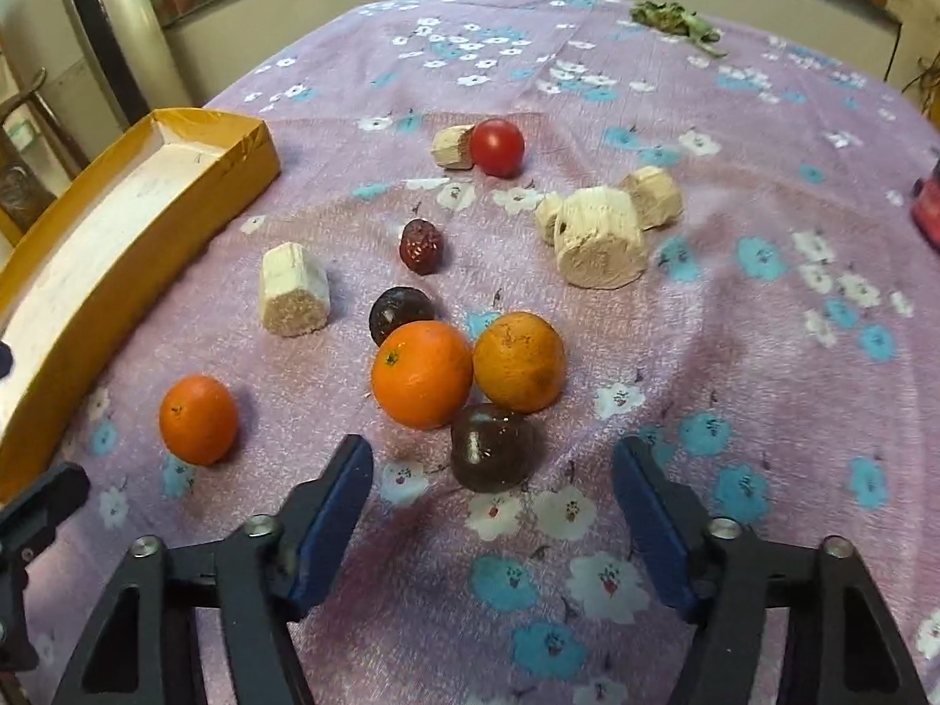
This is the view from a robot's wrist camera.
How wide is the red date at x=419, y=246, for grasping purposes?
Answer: around 1.9 centimetres
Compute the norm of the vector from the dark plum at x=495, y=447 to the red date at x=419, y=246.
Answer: around 9.2 centimetres
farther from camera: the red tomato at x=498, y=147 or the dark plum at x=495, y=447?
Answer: the red tomato
